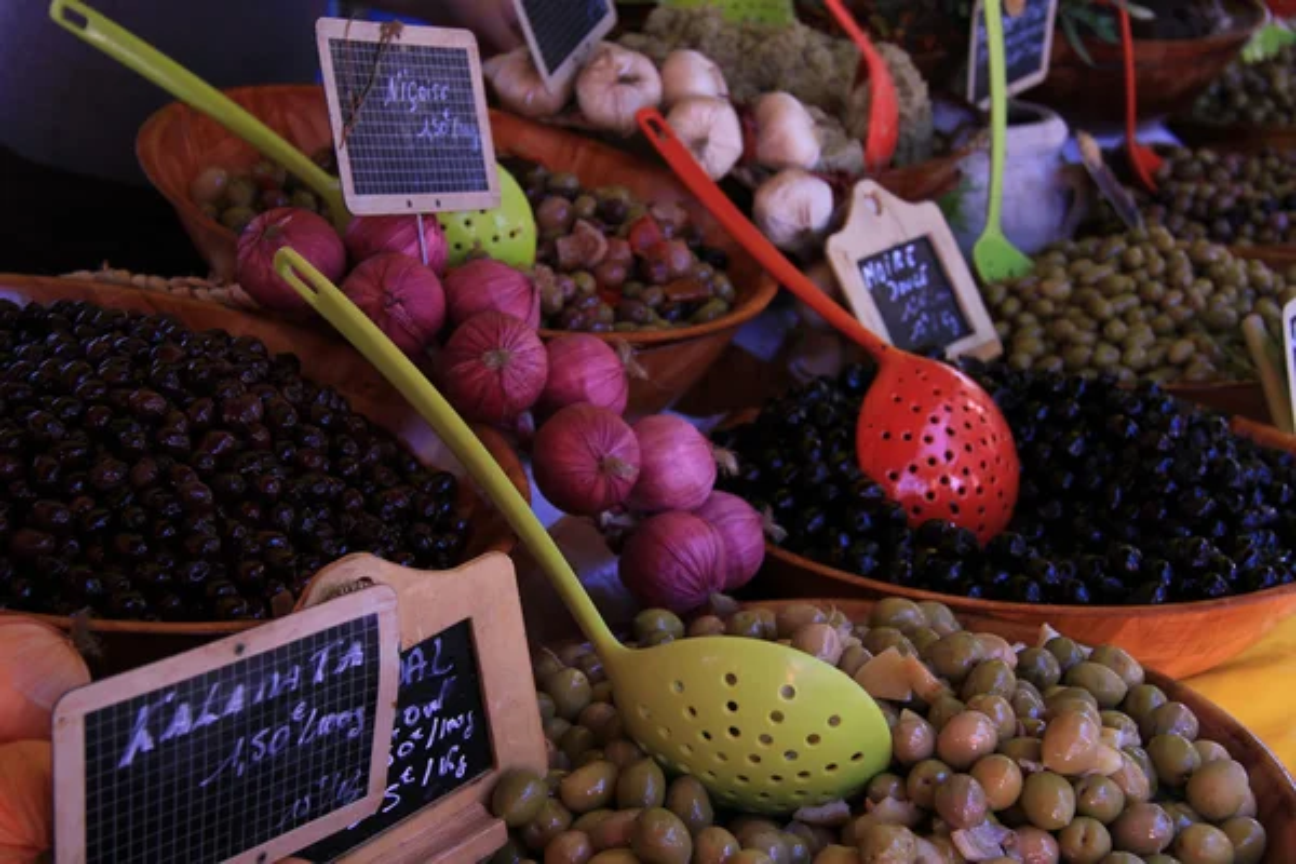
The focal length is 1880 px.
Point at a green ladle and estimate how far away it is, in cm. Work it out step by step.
Location: (668, 685)
Edges: (275, 266), (837, 798)
Apparent span = sqrt((837 - 275)^2 + (798 - 266)^2) = 774 px
Real span: about 31.2 cm
Distance from the camera = focal length * real span / apparent span = 1880 * 31.2 / 774 = 75.8 cm
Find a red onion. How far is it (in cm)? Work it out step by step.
Location: (493, 368)
Edges: (482, 422), (504, 314)
Apparent span = sqrt((504 - 482)^2 + (422 - 314)^2) = 110 px
Real span: about 5.2 cm
Distance from the camera = focal length * real span / apparent span = 1880 * 5.2 / 110 = 88.9 cm
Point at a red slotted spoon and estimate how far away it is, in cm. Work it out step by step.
Location: (906, 389)
Edges: (642, 113), (1005, 523)
Apparent span = sqrt((1005 - 642)^2 + (523 - 113)^2) = 548 px
Real span: about 29.3 cm
Distance from the camera = focal length * real span / apparent span = 1880 * 29.3 / 548 = 100.5 cm
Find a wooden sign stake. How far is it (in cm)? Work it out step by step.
Location: (910, 277)
Edges: (852, 197), (983, 359)
Apparent span = sqrt((983 - 852)^2 + (359 - 197)^2) = 208 px
Real span: about 13.3 cm
Distance from the camera = focal length * real span / apparent span = 1880 * 13.3 / 208 = 120.2 cm
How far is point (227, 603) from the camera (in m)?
0.77
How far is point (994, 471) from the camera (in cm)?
100.6
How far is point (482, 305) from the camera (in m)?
0.92
